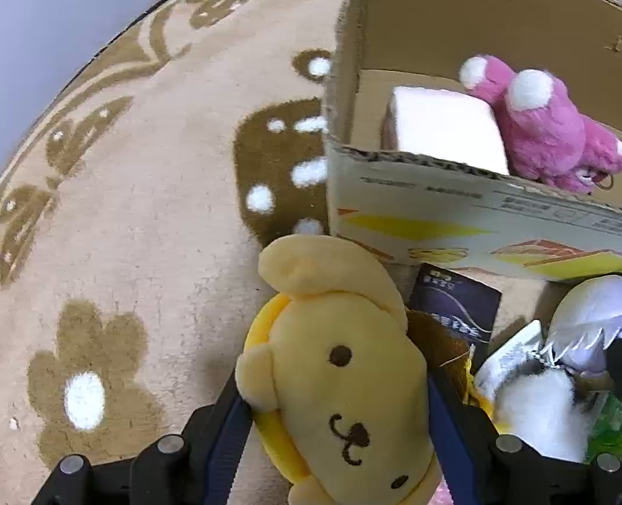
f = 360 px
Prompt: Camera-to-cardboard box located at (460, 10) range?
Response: The depth is 15.4 cm.

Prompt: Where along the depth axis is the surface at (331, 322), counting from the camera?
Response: 10.3 cm from the camera.

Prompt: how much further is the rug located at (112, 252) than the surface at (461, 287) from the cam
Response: 3.9 cm more distance.

